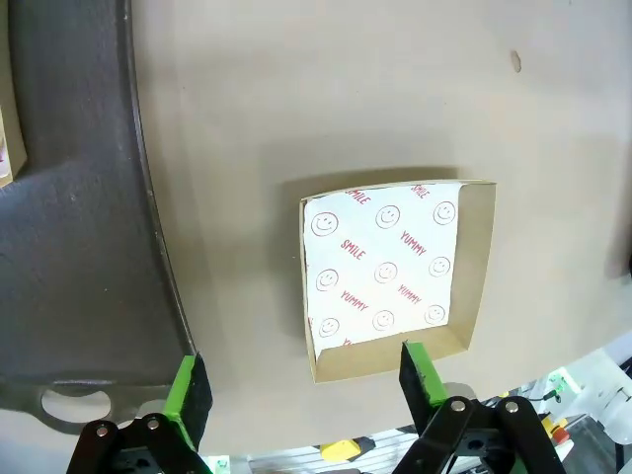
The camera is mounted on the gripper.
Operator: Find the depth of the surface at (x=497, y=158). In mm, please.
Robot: That's 246 mm.
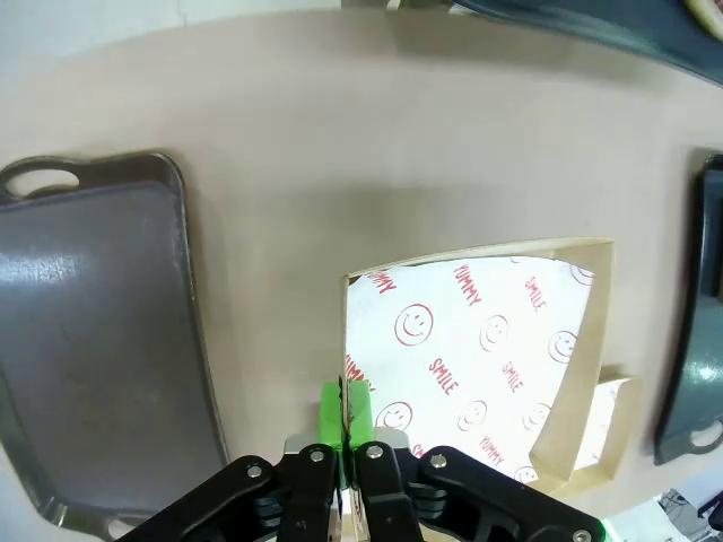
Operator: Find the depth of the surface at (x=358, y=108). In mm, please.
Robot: That's 292 mm.
